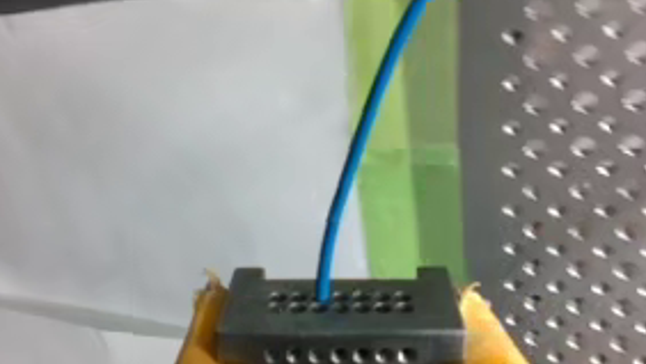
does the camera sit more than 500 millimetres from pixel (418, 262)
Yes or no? No
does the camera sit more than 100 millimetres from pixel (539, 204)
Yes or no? Yes
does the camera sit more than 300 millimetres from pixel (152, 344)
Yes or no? Yes
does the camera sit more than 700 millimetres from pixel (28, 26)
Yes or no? No
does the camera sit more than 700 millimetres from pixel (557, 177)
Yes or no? No
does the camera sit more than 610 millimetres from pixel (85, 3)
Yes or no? No
